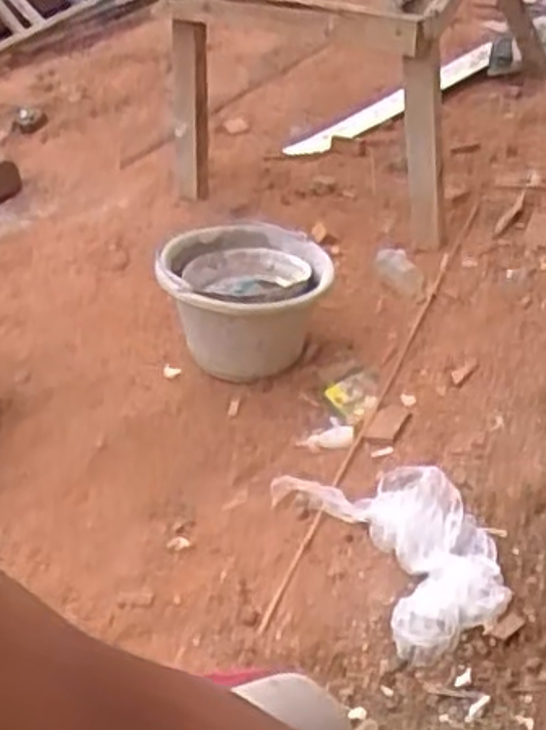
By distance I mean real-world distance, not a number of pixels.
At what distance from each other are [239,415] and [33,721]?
3.507 ft

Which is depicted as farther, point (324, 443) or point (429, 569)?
point (324, 443)

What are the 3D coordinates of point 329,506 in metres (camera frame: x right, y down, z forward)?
(0.071, 0.179, 1.206)

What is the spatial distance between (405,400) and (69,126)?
1.478 meters

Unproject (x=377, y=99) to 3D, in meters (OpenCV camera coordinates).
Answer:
(0.256, -0.639, 2.345)

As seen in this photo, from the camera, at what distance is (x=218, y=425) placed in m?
1.406

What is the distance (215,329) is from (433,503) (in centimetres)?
43.8

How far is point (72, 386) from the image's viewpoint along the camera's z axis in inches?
61.17

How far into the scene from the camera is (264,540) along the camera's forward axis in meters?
1.195

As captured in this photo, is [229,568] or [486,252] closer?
[229,568]

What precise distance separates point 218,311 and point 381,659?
1.899 ft

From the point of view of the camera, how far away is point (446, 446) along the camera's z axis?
4.235ft

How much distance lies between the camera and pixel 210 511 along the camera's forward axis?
121.6 centimetres

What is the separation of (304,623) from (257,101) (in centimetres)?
182.7

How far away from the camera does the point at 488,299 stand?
156.9 cm

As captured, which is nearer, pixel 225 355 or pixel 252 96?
pixel 225 355

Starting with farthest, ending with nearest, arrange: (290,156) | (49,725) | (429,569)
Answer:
1. (290,156)
2. (429,569)
3. (49,725)

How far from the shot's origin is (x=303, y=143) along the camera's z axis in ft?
7.659

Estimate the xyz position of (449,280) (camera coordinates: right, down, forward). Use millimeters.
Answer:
(303, -145, 1637)

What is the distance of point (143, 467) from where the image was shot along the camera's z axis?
1.357 meters

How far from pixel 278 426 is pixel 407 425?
0.194 metres

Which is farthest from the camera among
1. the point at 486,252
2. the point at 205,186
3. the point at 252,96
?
the point at 252,96

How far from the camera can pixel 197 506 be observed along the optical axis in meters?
1.217
